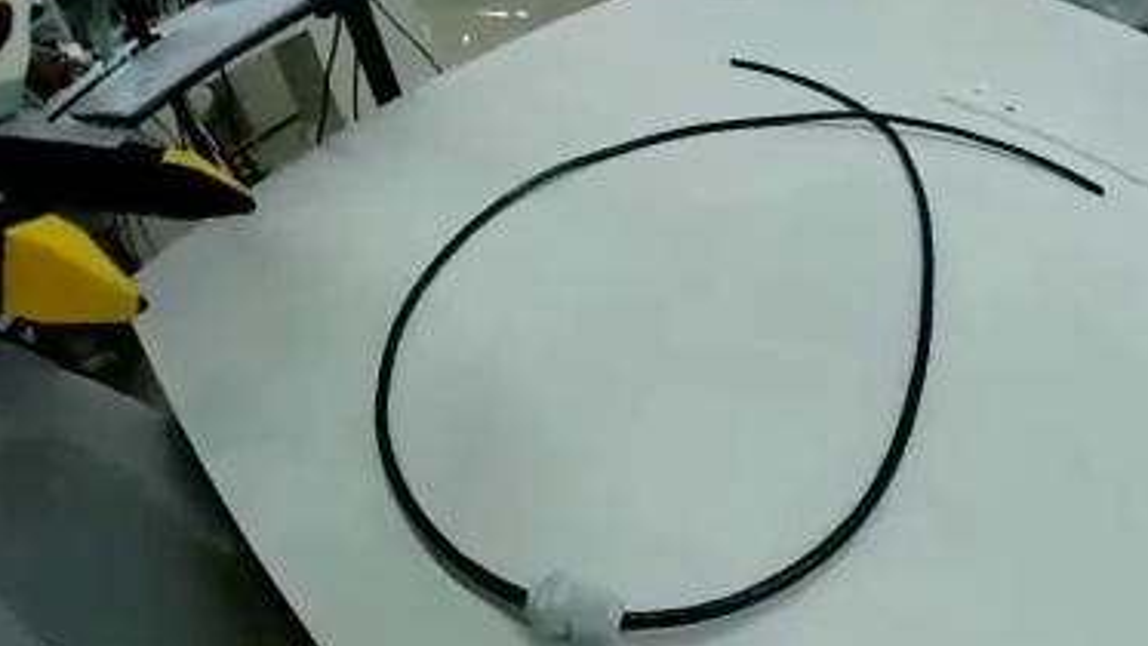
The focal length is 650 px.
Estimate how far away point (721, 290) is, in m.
0.318
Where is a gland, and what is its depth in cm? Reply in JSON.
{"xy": [574, 610], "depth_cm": 21.1}
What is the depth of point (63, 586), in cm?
18.7
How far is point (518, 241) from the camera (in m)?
0.377
